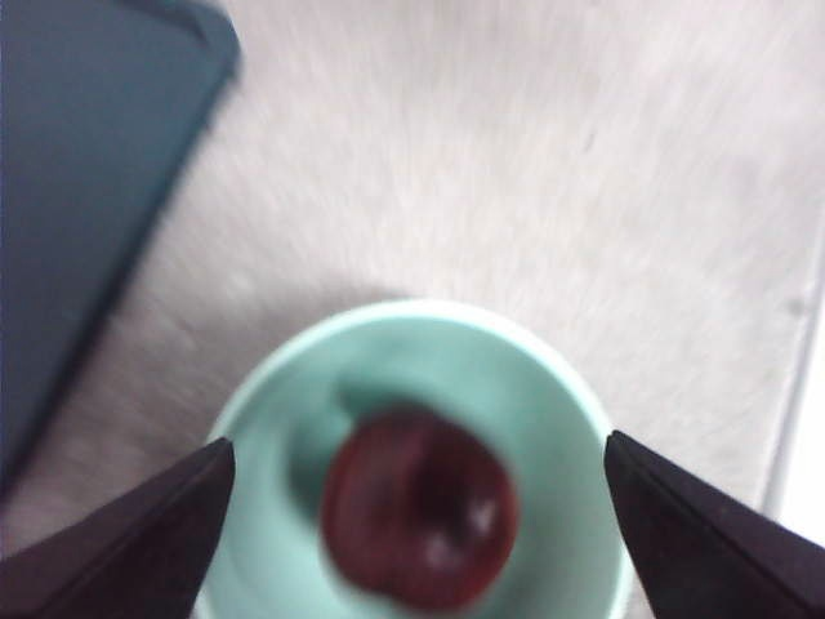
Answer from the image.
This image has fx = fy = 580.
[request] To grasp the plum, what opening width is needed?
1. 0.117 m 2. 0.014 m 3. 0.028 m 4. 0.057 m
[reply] 4
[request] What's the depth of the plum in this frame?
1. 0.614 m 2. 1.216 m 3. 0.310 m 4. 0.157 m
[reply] 4
